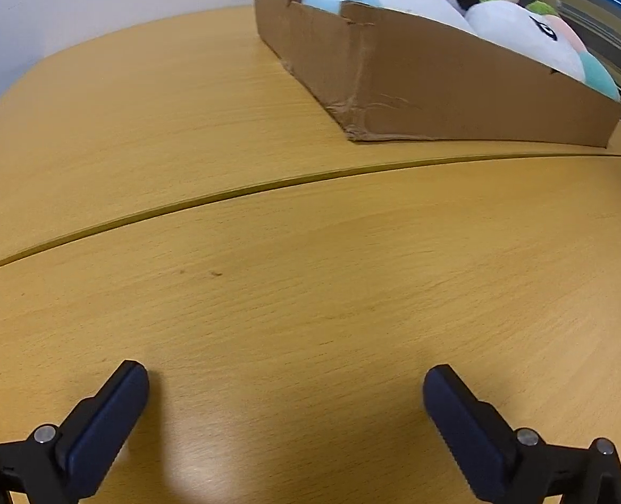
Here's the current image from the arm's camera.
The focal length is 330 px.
I'm trying to figure out if the spot at pixel (211, 196) or the spot at pixel (244, 343) is closer to the camera. Which? the spot at pixel (244, 343)
the depth at the spot at pixel (180, 194)? approx. 0.179 metres
the spot at pixel (120, 330) or the spot at pixel (346, 189) nearer to camera the spot at pixel (120, 330)
Determine whether the spot at pixel (429, 268) is positioned farther from the camera than the spot at pixel (471, 360). (Y/N) Y
What's the 3D distance the spot at pixel (346, 189) to the spot at pixel (429, 268)? approx. 0.067 metres
How distant is the spot at pixel (471, 360) from the spot at pixel (244, 343)? approx. 0.099 metres
What's the 3D distance the spot at pixel (180, 194) to the spot at pixel (211, 196)? approx. 0.020 metres
